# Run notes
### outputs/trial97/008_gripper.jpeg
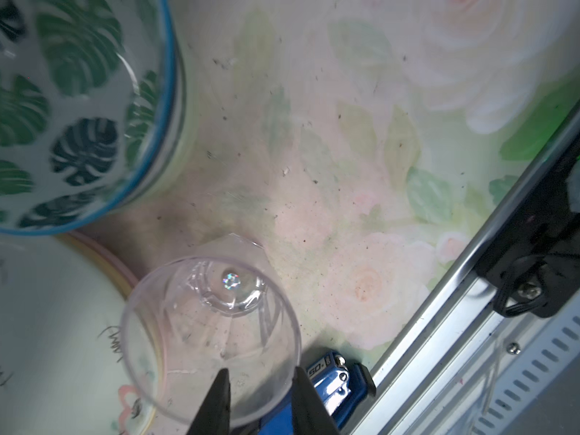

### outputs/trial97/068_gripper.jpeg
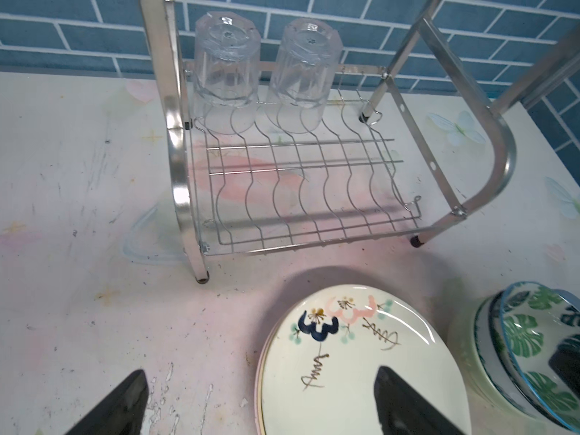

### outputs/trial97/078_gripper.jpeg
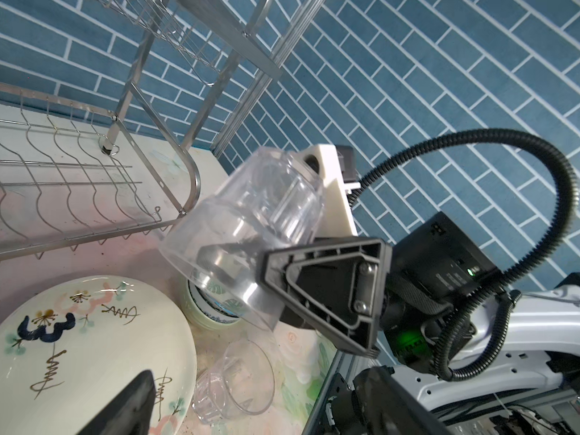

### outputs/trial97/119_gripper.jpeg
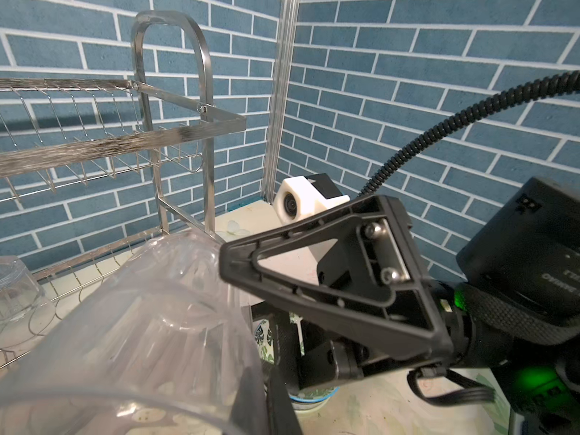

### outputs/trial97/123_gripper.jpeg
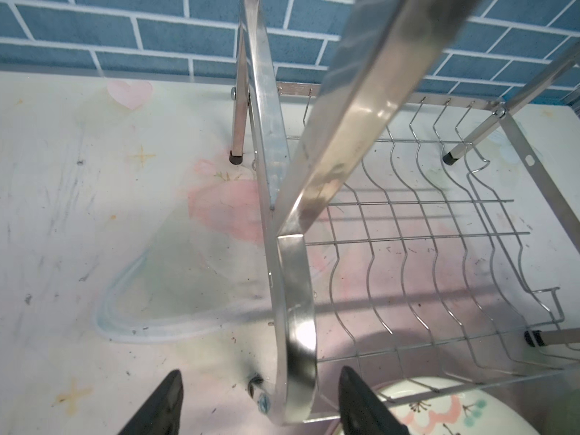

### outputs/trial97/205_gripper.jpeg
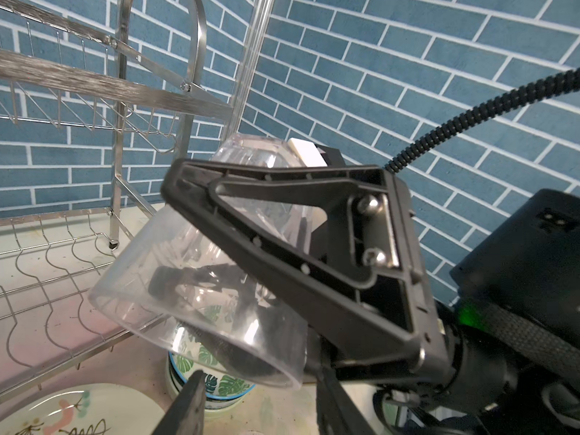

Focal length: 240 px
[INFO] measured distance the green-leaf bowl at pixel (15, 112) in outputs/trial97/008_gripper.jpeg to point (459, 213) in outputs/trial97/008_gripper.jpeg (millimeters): 289
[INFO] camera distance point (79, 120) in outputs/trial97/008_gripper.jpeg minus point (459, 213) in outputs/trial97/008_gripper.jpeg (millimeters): -84
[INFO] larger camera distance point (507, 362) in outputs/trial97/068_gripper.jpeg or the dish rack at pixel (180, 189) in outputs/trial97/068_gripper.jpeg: point (507, 362) in outputs/trial97/068_gripper.jpeg
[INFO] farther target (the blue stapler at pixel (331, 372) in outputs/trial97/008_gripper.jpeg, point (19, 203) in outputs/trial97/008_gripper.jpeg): blue stapler at pixel (331, 372) in outputs/trial97/008_gripper.jpeg
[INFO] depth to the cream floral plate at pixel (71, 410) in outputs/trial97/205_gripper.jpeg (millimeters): 208
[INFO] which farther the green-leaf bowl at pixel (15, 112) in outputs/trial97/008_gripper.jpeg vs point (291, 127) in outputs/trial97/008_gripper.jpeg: point (291, 127) in outputs/trial97/008_gripper.jpeg
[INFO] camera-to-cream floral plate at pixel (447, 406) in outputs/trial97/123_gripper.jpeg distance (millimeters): 196
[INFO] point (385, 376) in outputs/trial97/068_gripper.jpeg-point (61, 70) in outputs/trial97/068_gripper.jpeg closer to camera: point (385, 376) in outputs/trial97/068_gripper.jpeg
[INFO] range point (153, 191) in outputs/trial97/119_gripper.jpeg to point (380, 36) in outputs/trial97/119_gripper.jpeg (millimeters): 594
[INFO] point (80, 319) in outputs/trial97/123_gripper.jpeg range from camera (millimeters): 179
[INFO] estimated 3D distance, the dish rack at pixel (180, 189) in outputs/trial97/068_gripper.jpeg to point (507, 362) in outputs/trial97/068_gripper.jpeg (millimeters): 313
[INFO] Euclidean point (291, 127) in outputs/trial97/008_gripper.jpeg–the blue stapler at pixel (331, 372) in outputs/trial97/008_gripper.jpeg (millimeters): 174
